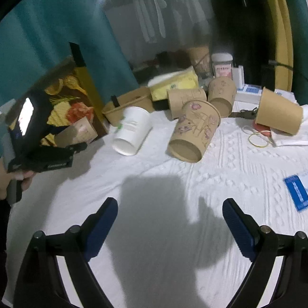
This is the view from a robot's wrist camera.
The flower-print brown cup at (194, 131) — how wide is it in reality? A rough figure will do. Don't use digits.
Six centimetres.
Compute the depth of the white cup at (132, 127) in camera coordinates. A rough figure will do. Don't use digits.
Twenty-seven centimetres.
